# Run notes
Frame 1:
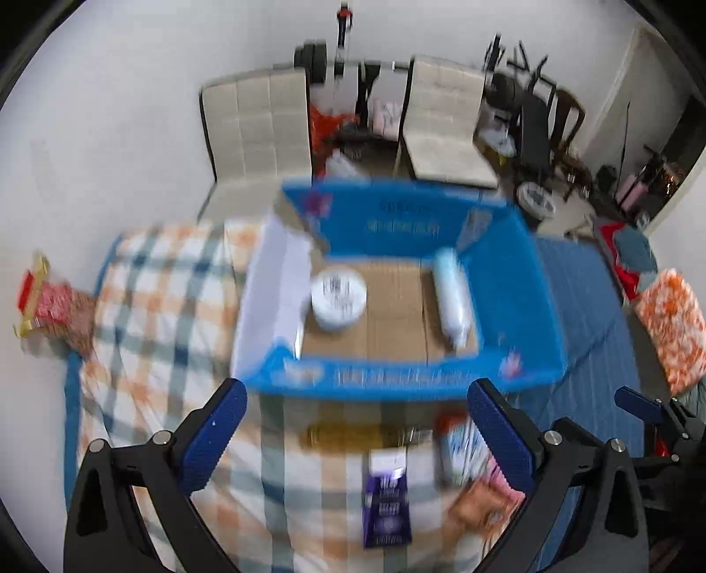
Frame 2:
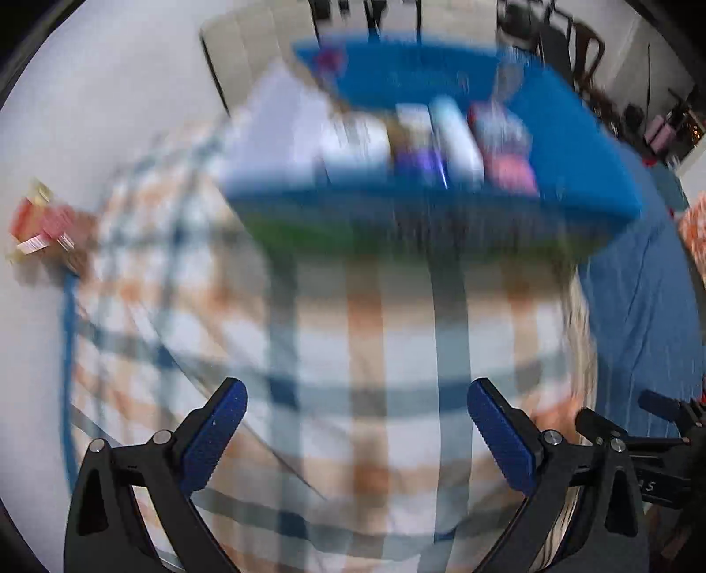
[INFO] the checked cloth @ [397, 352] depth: 8.2 inches.
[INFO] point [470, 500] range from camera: 6.4 inches.
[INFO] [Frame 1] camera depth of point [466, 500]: 9.4 inches.
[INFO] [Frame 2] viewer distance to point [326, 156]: 9.4 inches.
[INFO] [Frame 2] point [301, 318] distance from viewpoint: 8.7 inches.
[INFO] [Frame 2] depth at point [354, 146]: 8.9 inches.
